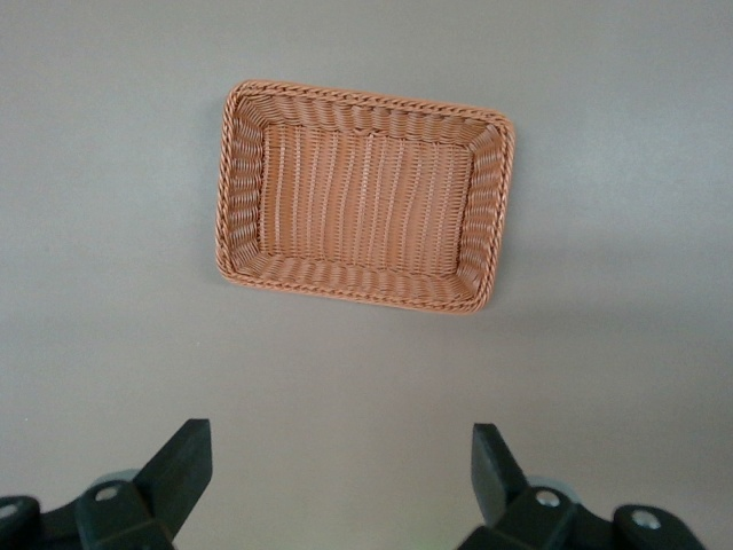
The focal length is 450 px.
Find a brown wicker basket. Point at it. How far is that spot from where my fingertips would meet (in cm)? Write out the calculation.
Where the fingertips would meet: at (342, 447), depth: about 16.4 cm
Brown wicker basket: at (362, 197), depth: about 58.6 cm
Ahead = object depth - fingertip depth = 58.6 - 16.4 = 42.2 cm
Right of the fingertips: about 0.0 cm
Down from the fingertips: about -17.1 cm
Distance = sqrt(ahead^2 + right^2 + down^2) = sqrt(42.2^2 + 0.0^2 + (-17.1)^2) = 45.5 cm
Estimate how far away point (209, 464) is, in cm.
15.2
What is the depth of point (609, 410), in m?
0.627
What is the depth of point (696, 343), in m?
0.608
